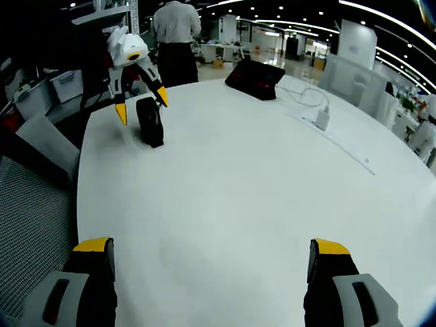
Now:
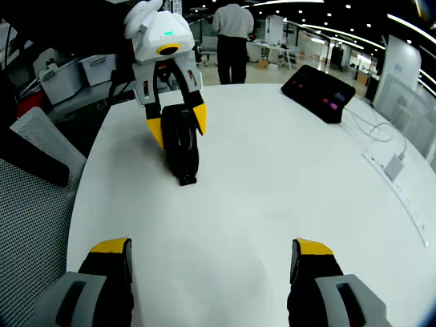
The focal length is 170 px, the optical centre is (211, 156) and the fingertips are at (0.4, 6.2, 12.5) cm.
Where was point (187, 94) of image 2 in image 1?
[150, 82]
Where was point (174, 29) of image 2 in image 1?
[136, 43]
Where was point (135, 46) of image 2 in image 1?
[113, 57]
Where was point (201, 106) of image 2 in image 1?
[162, 88]
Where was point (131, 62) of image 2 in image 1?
[108, 68]
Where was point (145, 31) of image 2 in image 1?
[120, 46]
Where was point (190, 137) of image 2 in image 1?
[156, 115]
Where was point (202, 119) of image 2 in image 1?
[163, 96]
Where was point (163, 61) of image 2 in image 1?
[129, 66]
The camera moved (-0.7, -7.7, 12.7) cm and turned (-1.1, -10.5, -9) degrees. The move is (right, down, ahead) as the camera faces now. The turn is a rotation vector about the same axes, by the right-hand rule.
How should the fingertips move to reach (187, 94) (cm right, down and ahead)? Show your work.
Match in image 1: (150, 82)
Lens distortion: too large to triangulate
Depth by eye: about 23.3 cm
Right of the camera: about -3.6 cm
Down from the camera: about -9.0 cm
From the fingertips = (right, down, depth) - fingertips = (-3.6, -9.0, 23.3) - (0.4, 6.2, 12.5) = (-4.0, -15.2, 10.8) cm
Would the fingertips close on that exact spot? no
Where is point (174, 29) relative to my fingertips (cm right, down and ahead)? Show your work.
Match in image 1: (136, 43)
Lens distortion: too large to triangulate
Depth by eye: about 14.7 cm
Right of the camera: about -4.2 cm
Down from the camera: about -14.1 cm
From the fingertips = (right, down, depth) - fingertips = (-4.2, -14.1, 14.7) - (0.4, 6.2, 12.5) = (-4.6, -20.3, 2.2) cm
Would the fingertips close on that exact spot? no
